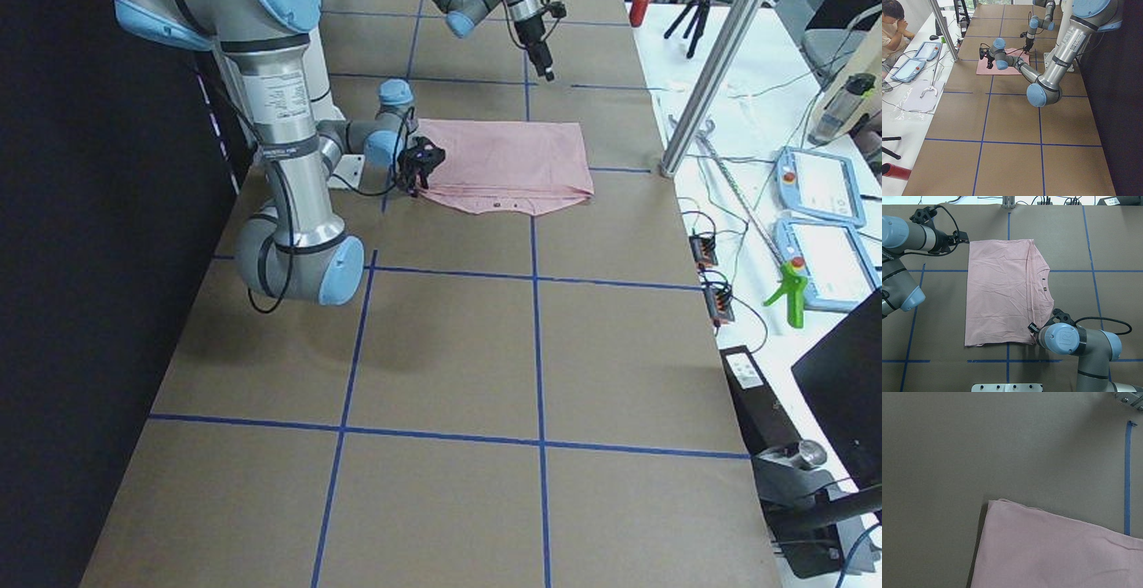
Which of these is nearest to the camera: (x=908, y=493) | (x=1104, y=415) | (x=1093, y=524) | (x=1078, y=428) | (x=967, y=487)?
(x=908, y=493)

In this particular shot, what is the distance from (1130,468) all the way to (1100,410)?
9.3 centimetres

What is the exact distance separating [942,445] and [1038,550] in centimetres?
15.2

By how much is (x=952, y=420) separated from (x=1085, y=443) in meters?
0.180

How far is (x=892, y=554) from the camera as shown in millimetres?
273

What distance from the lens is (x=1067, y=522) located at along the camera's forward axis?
35.8cm

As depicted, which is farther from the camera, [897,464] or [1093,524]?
[1093,524]

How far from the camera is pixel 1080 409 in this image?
42.3 centimetres

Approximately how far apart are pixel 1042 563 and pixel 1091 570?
2.48 inches

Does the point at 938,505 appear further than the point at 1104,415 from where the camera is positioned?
No

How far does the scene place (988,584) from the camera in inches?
11.78

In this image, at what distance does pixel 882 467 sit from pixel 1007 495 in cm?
12.9

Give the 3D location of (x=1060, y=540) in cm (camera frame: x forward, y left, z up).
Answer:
(34.6, -5.4, -5.7)

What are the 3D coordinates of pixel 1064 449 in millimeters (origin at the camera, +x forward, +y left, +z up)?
(390, -67, 52)

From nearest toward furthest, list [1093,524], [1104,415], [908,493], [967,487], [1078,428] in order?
[908,493] → [967,487] → [1093,524] → [1078,428] → [1104,415]

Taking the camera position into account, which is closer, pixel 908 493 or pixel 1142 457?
pixel 908 493

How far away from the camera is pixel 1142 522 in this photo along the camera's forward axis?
0.408m

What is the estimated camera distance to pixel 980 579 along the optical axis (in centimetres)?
29.7

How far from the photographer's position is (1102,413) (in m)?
0.440

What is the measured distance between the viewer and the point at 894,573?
26.9 centimetres

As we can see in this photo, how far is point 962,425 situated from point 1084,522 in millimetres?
183

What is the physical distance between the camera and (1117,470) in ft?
1.371

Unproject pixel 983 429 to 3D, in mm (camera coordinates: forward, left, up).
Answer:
(349, 34, 69)
